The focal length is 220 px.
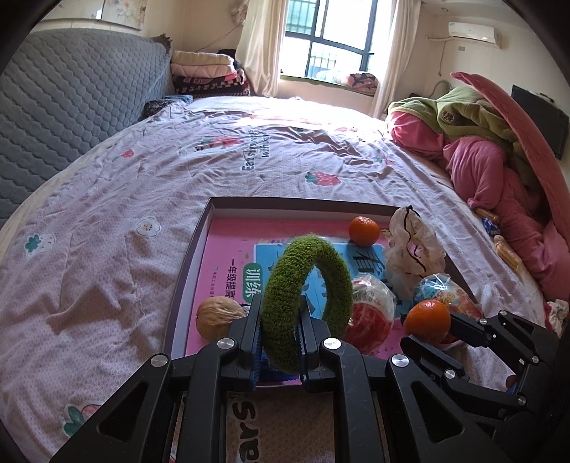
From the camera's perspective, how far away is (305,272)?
0.10 metres

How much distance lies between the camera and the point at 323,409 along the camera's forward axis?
0.13 meters

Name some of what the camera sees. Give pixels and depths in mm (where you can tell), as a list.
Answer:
- fuzzy green ring [309, 281]
- lilac strawberry-print sheet [125, 214]: 254 mm
- walnut [219, 317]: 129 mm
- pale scrunchie [413, 245]: 217 mm
- shallow box tray [200, 235]: 233 mm
- orange [427, 320]: 126 mm

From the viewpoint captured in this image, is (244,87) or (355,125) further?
(244,87)

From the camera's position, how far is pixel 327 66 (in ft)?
8.34

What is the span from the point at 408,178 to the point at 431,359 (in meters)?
0.52

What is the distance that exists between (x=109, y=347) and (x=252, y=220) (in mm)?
230

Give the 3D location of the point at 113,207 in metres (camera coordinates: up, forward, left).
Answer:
(0.056, 0.262, 0.257)

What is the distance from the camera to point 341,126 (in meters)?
0.76

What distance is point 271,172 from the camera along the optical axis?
39.8cm

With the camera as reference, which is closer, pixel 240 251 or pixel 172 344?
pixel 172 344

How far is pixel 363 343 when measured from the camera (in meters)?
0.13

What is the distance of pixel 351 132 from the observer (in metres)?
0.73

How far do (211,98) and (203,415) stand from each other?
64.79 inches

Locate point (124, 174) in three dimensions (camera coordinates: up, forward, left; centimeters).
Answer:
(13.9, 34.0, 31.4)

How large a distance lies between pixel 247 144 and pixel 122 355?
1.591 feet

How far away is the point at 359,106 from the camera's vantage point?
241.2 centimetres

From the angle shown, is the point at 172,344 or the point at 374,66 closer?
the point at 172,344
